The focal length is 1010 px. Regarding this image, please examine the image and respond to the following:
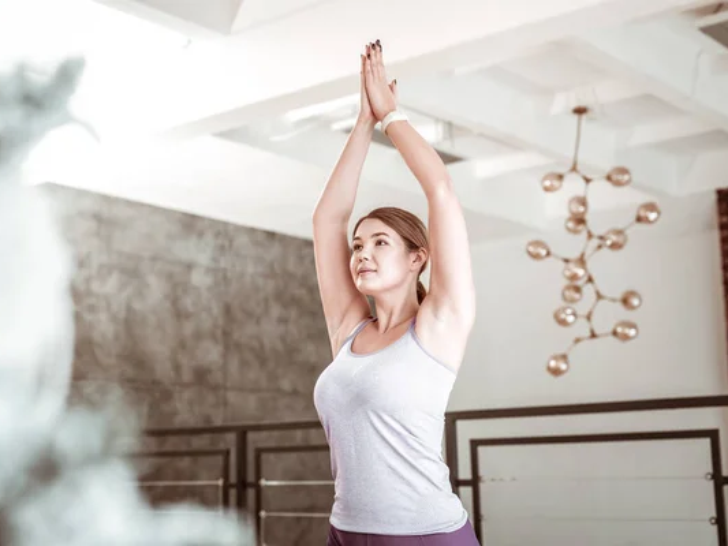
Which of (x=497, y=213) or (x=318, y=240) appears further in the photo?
(x=497, y=213)

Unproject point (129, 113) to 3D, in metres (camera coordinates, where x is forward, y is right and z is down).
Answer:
(5.47, -1.27, -0.86)

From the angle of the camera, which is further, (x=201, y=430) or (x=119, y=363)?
(x=119, y=363)

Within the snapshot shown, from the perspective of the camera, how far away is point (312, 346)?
8684 millimetres

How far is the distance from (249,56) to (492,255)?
4.87 meters

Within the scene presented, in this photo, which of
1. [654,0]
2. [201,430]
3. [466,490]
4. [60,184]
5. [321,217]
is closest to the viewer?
[321,217]

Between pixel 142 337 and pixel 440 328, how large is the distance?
19.1 ft

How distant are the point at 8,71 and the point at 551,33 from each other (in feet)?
9.87

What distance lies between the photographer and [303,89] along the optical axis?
15.3 feet

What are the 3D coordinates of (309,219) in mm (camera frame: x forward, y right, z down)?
(8325, -449, -443)

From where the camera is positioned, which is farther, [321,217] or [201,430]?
[201,430]

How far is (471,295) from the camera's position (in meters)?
1.60

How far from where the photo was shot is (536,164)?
773 centimetres

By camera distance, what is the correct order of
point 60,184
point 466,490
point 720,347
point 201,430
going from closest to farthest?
point 201,430 → point 60,184 → point 720,347 → point 466,490

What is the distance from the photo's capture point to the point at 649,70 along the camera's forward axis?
205 inches

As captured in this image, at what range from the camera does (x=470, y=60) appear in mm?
4437

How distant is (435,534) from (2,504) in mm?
5027

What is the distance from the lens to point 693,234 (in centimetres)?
822

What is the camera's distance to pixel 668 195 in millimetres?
7753

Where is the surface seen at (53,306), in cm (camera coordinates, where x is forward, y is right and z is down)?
(655, -200, 22)

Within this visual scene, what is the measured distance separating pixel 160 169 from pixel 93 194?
580mm

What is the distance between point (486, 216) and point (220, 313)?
2250 millimetres

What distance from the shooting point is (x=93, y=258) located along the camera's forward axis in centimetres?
682
